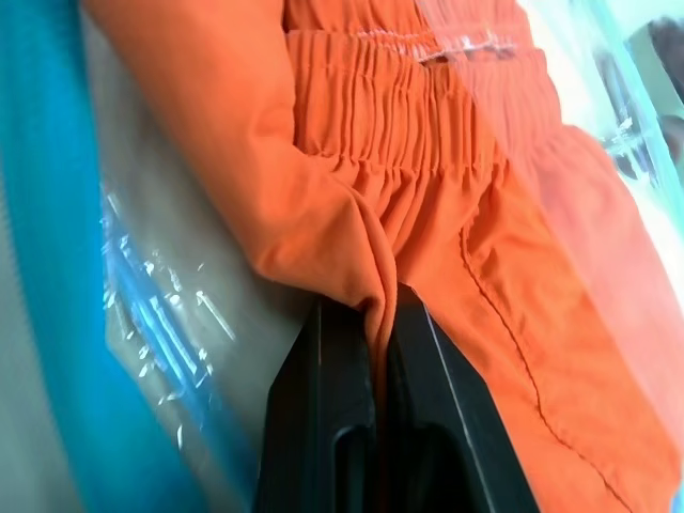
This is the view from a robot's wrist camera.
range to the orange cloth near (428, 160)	110 mm
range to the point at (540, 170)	145 mm
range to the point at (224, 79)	64 mm
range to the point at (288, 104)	83 mm
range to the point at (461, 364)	66 mm
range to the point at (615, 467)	107 mm
